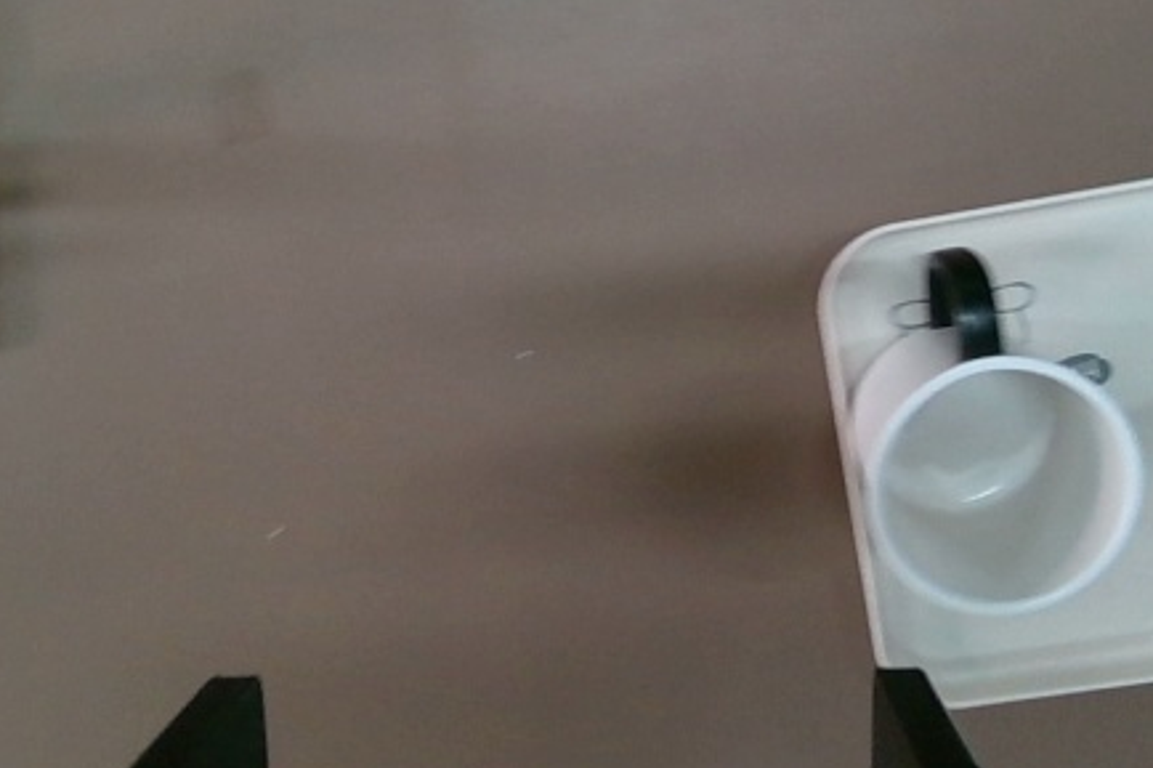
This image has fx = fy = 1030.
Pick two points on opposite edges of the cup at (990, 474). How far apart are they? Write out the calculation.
Physical span ~ 11.8 cm
Endpoints: (879, 357), (1092, 580)
Span in pixels = sqrt((1092 - 879)**2 + (580 - 357)**2) = 308 px
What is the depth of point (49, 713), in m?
0.499
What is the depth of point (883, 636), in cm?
46.1
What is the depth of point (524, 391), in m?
0.455
